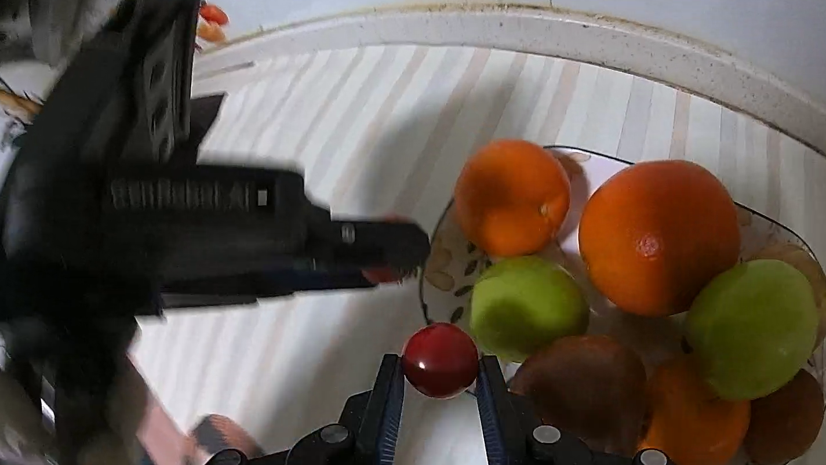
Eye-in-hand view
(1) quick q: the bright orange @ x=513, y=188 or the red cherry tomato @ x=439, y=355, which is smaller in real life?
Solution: The red cherry tomato.
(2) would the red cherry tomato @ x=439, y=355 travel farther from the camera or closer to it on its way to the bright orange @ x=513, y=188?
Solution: Farther.
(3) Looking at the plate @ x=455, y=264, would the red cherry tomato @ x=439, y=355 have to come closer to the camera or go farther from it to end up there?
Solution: Farther.
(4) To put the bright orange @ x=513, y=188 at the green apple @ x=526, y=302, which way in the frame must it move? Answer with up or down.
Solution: Down.
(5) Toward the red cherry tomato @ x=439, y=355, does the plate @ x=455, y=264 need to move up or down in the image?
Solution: Down.
